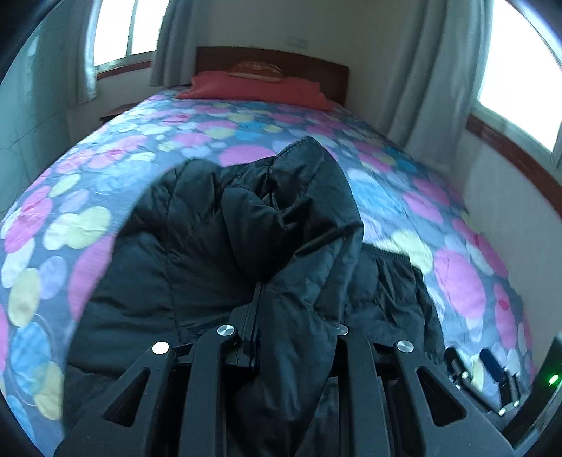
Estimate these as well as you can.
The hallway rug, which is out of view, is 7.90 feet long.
Would you say the spot at (209, 122) lies more than 400 millimetres from where the camera is? Write 1 for yes and 0 for no.
Answer: 1
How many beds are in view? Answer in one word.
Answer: One
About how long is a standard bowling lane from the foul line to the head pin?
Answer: About 60 feet
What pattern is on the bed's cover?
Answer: It has multicoloured round spots on a blue background.
I want to know how far the spot at (282, 88) is from the camera. Use a full sentence.
Answer: The picture puts the spot at (282, 88) at a depth of 1122 millimetres.
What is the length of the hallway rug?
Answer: 7.90 feet
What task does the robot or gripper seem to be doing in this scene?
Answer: It seems to be handling or folding a dark garment on a bed.
Depth to the spot at (382, 155), please. Use a full sentence.
Answer: In camera coordinates, the spot at (382, 155) has a depth of 733 millimetres.
